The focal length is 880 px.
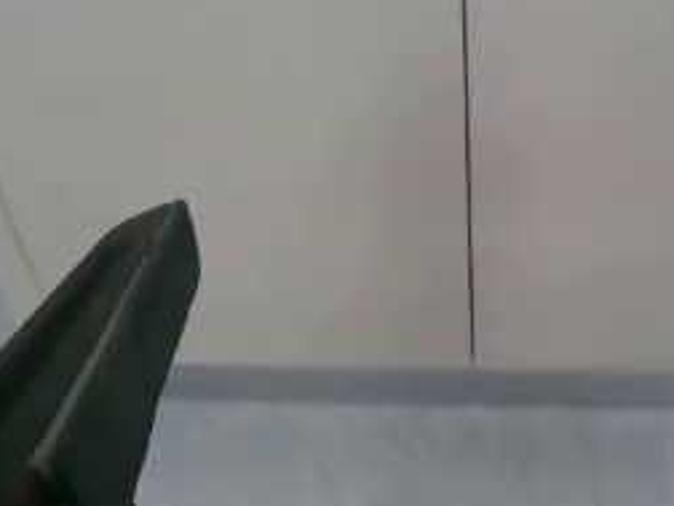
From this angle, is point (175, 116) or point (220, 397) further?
point (220, 397)

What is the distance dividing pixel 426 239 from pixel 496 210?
0.07 metres

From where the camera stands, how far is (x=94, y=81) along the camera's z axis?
2.349 feet

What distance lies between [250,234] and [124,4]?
0.730 feet

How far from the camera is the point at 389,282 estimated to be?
811 mm

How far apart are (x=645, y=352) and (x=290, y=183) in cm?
38.0

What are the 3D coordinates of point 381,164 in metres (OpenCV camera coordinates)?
(0.039, -0.073, 0.728)

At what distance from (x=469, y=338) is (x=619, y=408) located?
0.760ft

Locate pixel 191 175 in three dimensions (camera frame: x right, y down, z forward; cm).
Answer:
(-12.0, -6.5, 76.1)

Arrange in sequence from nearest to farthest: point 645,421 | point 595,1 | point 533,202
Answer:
point 595,1 < point 533,202 < point 645,421

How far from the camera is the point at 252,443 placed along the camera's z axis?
985 mm

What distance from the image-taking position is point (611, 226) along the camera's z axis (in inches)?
28.81

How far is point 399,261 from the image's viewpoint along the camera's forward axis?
792 mm

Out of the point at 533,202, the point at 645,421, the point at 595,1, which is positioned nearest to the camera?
the point at 595,1

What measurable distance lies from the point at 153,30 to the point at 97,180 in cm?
16.0

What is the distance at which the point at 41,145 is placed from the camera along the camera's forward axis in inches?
30.09

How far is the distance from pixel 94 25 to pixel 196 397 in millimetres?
485

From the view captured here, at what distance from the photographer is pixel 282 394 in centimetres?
101.3

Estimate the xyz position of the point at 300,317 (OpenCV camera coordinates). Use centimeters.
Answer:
(-3.2, 6.2, 85.4)

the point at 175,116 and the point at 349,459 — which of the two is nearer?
the point at 175,116

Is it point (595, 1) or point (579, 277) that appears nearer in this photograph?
point (595, 1)

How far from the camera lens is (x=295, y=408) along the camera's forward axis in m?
1.01

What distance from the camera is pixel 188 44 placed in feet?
2.24
